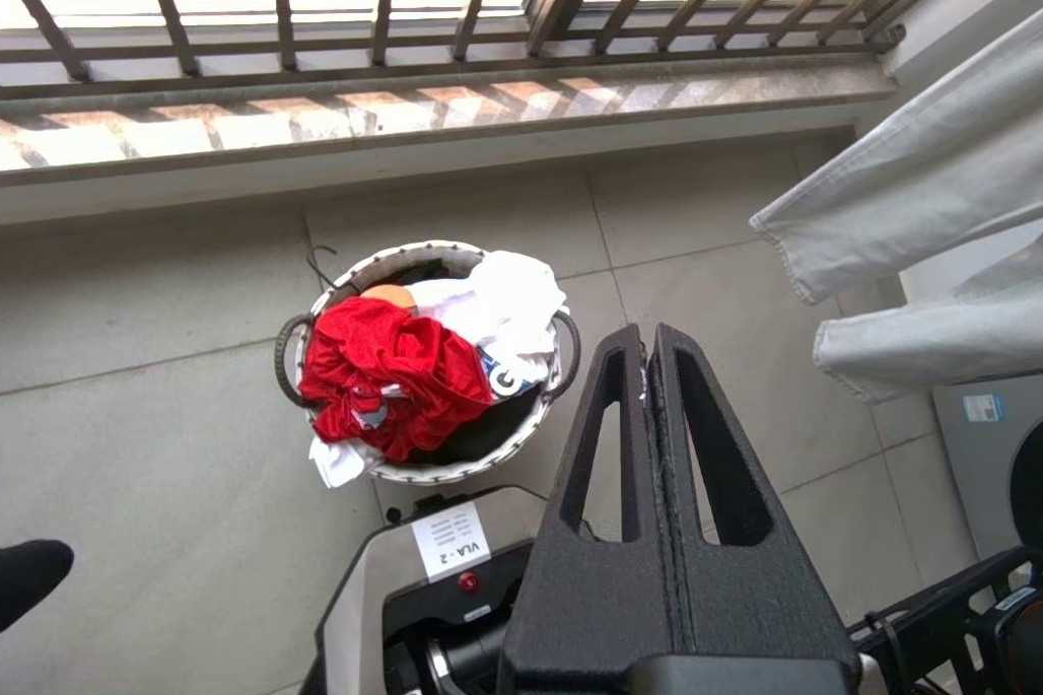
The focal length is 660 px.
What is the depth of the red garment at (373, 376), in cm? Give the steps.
Real size ≈ 25.1 cm
Edge pixels: (305, 357), (484, 408)
Size in the image = √((484 − 305)² + (408 − 357)²) = 186 px
Distance = focal length × real size ÷ size in the image = 660 × 25.1 ÷ 186 = 89.1 cm
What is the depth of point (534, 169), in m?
1.479
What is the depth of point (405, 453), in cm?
96.0
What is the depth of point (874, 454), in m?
1.742
